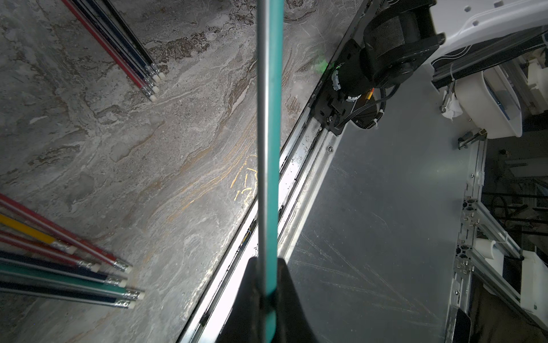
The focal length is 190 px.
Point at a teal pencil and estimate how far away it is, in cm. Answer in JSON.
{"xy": [271, 149], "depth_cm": 5.7}
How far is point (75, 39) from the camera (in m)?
0.214
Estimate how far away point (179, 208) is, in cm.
23.5
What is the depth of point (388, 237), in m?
0.371
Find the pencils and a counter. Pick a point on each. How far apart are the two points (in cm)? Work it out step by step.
Pencils: pixel (133, 59), depth ≈ 23.4 cm
Counter: pixel (149, 149), depth ≈ 22.9 cm
Difference across the image ≈ 10.6 cm
Depth difference = 23.4 - 22.9 = 0.5 cm
Total distance = √(difference across the image² + depth difference²) = √(10.6² + 0.5²) = 10.6 cm
